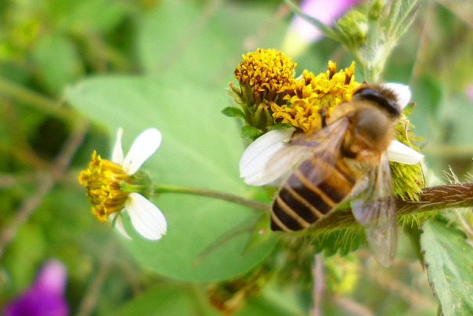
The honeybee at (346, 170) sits 4.7 centimeters from the camera.
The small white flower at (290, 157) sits 4.9 centimeters from the camera.
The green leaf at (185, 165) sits 6.2 centimeters from the camera.
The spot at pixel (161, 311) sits 7.9 centimeters from the camera.
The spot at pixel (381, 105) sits 4.9 centimeters from the camera.
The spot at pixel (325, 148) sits 4.9 centimeters from the camera.
